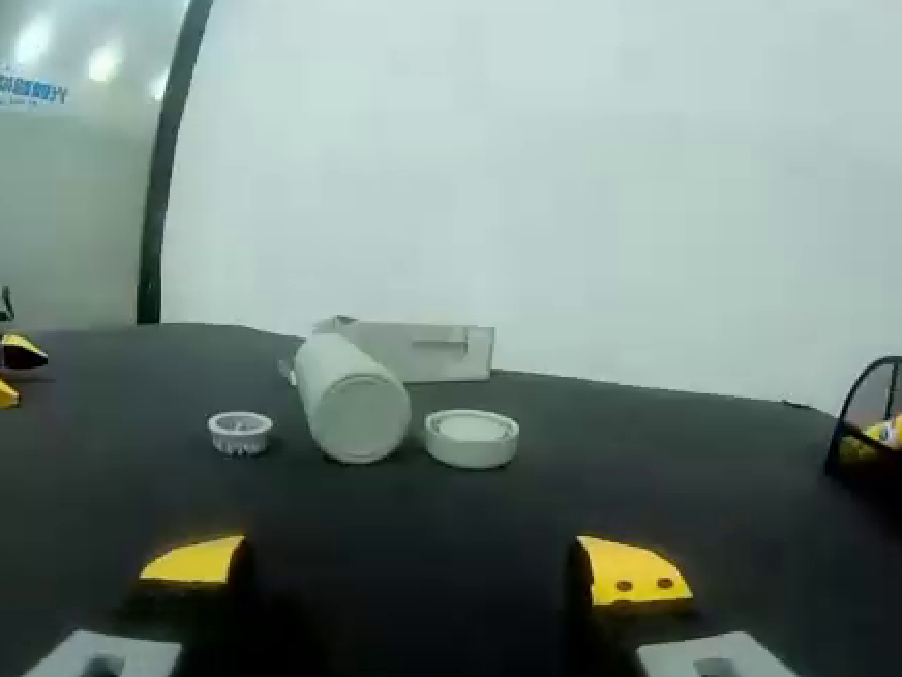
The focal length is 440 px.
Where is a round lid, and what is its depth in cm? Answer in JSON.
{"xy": [472, 439], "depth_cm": 26.5}
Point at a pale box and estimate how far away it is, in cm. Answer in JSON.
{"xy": [425, 346], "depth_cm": 48.3}
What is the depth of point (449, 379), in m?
0.509
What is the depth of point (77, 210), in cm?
76.1
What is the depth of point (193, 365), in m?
0.475
